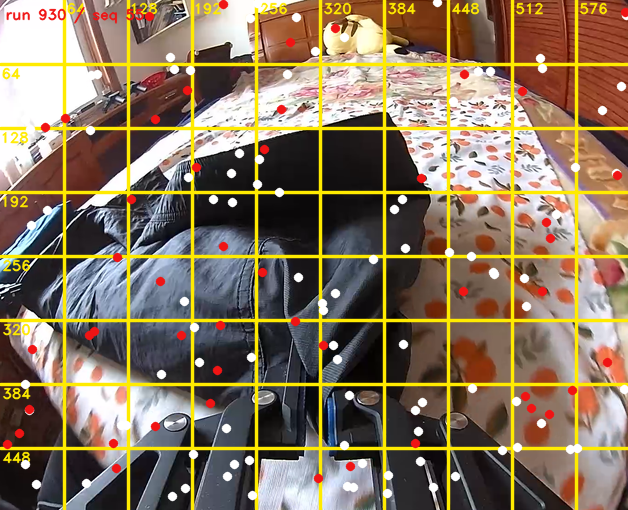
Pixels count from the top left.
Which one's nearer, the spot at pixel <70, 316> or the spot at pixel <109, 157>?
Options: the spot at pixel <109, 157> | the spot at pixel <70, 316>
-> the spot at pixel <70, 316>
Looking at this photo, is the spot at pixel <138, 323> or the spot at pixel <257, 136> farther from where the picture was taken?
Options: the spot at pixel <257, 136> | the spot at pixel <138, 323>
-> the spot at pixel <257, 136>
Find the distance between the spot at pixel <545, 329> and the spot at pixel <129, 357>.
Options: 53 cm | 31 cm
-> 31 cm
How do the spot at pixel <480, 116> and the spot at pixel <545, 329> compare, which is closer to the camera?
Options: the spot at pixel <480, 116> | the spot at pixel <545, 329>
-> the spot at pixel <545, 329>
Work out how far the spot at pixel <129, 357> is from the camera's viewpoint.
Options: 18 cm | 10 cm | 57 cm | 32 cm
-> 18 cm
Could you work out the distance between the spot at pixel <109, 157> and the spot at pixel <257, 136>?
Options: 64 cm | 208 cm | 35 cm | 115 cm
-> 115 cm
